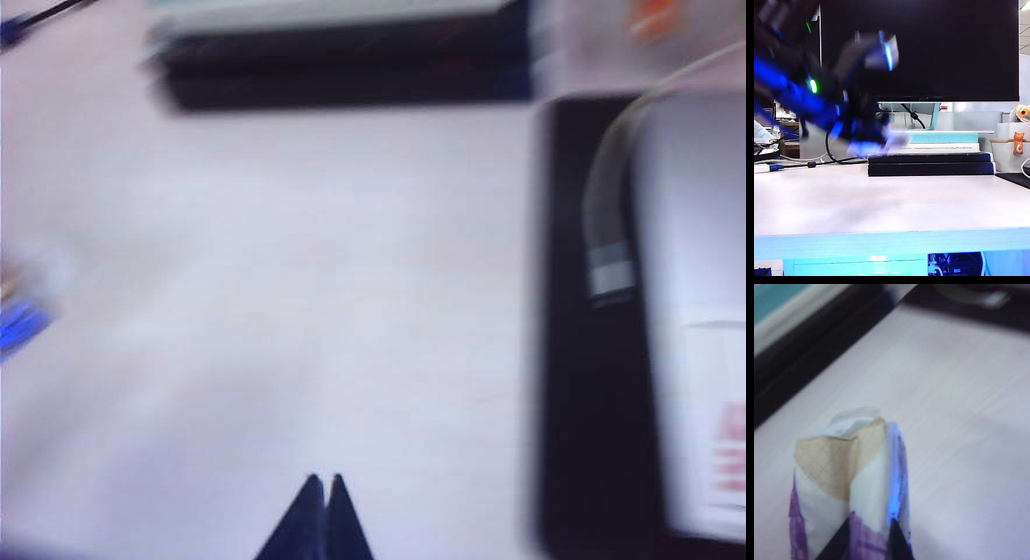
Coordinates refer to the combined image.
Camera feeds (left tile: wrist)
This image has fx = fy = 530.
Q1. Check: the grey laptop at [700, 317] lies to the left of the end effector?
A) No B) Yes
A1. A

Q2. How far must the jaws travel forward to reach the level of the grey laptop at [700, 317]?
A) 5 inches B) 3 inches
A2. A

